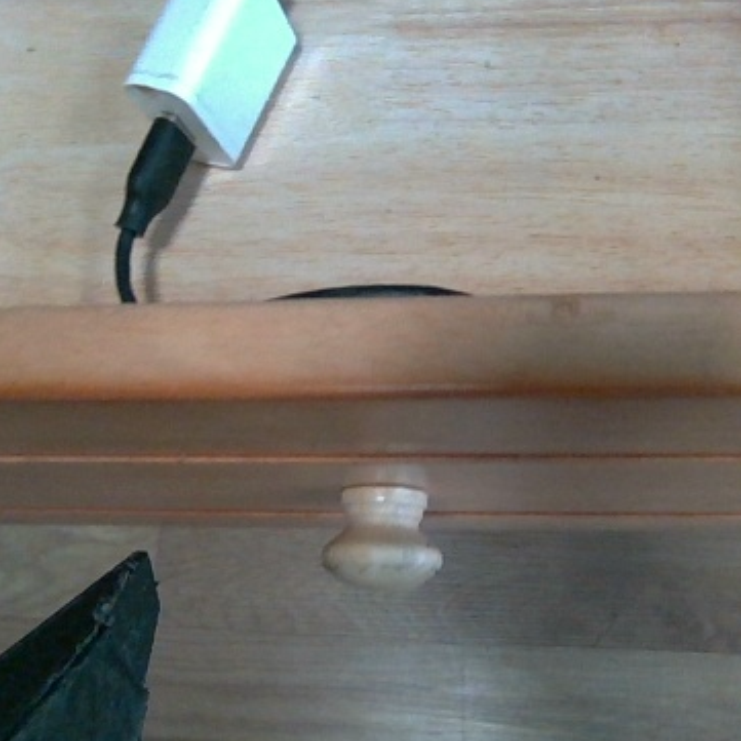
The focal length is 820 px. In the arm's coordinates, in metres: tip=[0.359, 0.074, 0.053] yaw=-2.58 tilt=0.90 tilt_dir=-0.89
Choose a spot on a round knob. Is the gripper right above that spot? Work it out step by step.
Round knob: at (382, 534)
Where the gripper would land: (519, 675)
Offset right in the image ≈ -0.022 m
Offset up in the image ≈ 0.016 m
Image right, in the arm's axes = (cos(yaw), sin(yaw)) = (cos(-2.58), sin(-2.58)) = (-0.846, -0.533)
Image up, in the arm's axes = (-sin(yaw), cos(yaw)) = (0.533, -0.846)
Move = offset right · image right + offset up · image up = -0.022 · (-0.846, -0.533) + 0.016 · (0.533, -0.846) = (0.027, -0.002) m
Target = tip + move = (0.359, 0.074) + (0.027, -0.002) = (0.386, 0.072) m
Length of the move = √(0.027² + (-0.002)²) = 0.027 m
Lined up (within 0.02 m)? 0.027 ≥ 0.02, so no
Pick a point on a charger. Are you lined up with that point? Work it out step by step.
Charger: at (214, 54)
Where the gripper would land: (519, 675)
Offset right in the image ≈ -0.070 m
Offset up in the image ≈ 0.143 m
Image right, in the arm's axes = (cos(yaw), sin(yaw)) = (cos(-2.58), sin(-2.58)) = (-0.846, -0.533)
Image up, in the arm's axes = (-sin(yaw), cos(yaw)) = (0.533, -0.846)
Move = offset right · image right + offset up · image up = -0.070 · (-0.846, -0.533) + 0.143 · (0.533, -0.846) = (0.135, -0.084) m
Target = tip + move = (0.359, 0.074) + (0.135, -0.084) = (0.494, -0.010) m
Length of the move = √(0.135² + (-0.084)²) = 0.159 m
Lined up (within 0.02 m)? 0.159 ≥ 0.02, so no
